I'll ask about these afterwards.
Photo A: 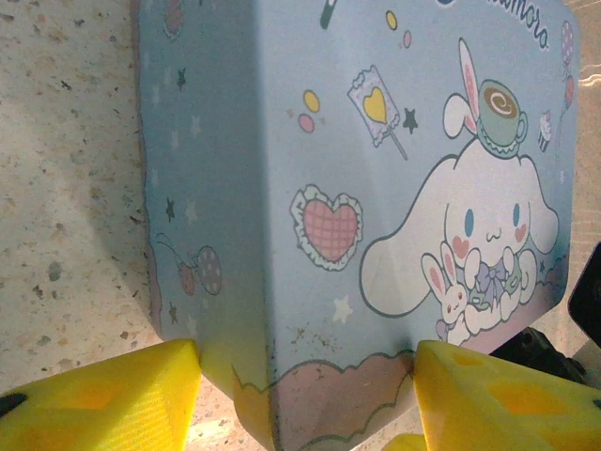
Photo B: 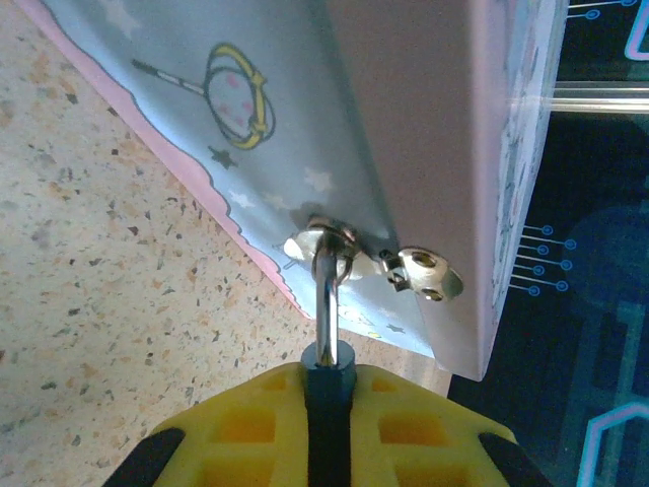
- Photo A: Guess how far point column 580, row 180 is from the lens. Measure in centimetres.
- 43.5 centimeters.
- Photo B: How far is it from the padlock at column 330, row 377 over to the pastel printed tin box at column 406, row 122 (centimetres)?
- 4.8 centimeters.
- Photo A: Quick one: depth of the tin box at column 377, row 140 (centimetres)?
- 7.9 centimeters.
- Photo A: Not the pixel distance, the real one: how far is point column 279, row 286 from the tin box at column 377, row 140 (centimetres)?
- 3.8 centimeters.
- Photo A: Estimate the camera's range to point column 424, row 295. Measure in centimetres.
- 9.5 centimeters.
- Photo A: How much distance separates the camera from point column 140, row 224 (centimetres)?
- 11.9 centimeters.
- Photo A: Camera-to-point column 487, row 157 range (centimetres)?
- 11.0 centimeters.
